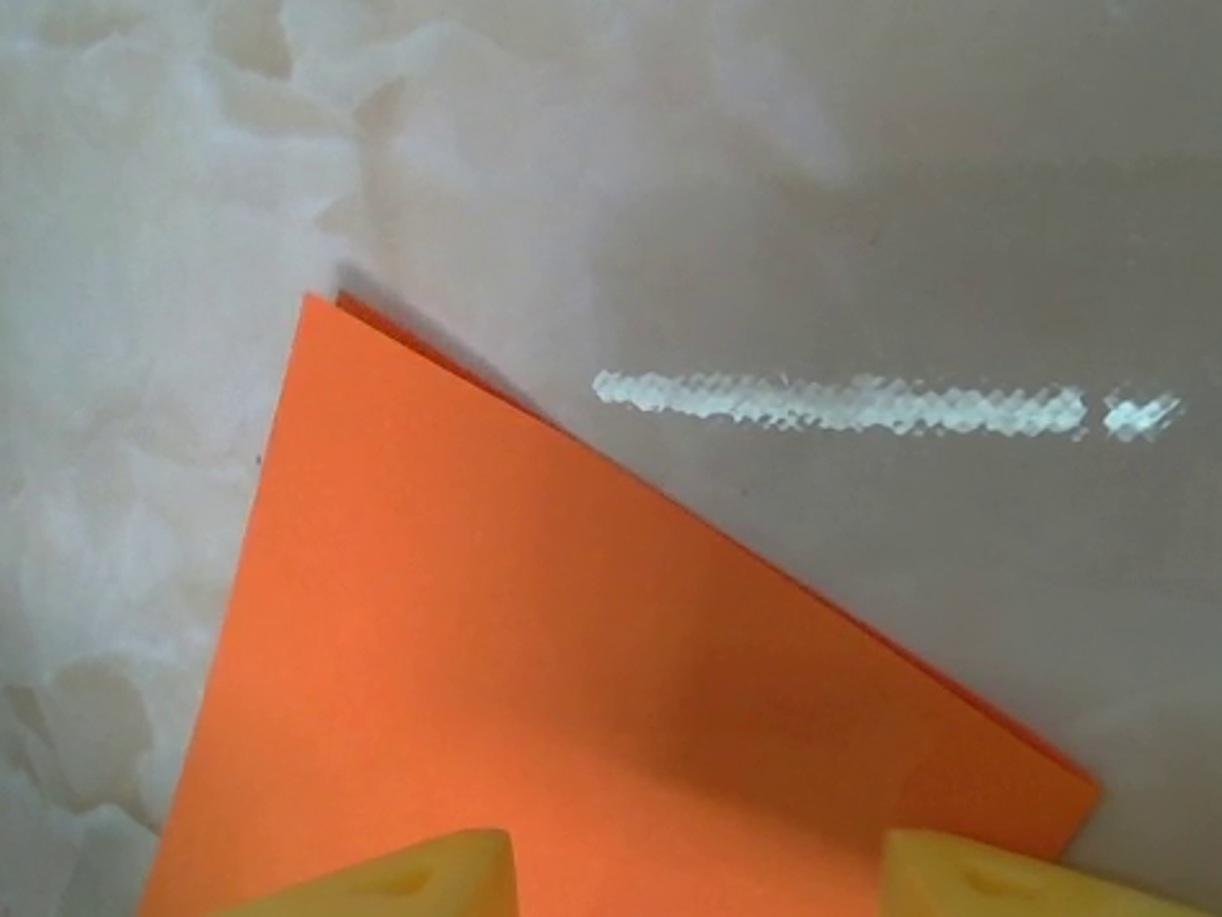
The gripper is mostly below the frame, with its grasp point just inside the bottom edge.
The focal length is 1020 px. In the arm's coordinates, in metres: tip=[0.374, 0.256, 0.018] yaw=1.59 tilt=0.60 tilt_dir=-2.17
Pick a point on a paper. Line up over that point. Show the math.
Paper: pixel (567, 665)
Going straight down, the gripper lands at: (743, 842)
Error right in the image ≈ -0.021 m
Error up in the image ≈ 0.015 m
Image right, in the arm's axes = (cos(yaw), sin(yaw)) = (cos(1.59), sin(1.59)) = (-0.019, 1.000)
Image up, in the arm's axes = (-sin(yaw), cos(yaw)) = (-1.000, -0.019)
Move = error right * image right + error up * image up = -0.021 * (-0.019, 1.000) + 0.015 * (-1.000, -0.019) = (-0.015, -0.021) m
New position = tip + move = (0.374, 0.256) + (-0.015, -0.021) = (0.359, 0.235) m
Length of the move = sqrt((-0.015)^2 + (-0.021)^2) = 0.026 m
Lined up already (within 0.02 m)? 0.026 >= 0.02, so no
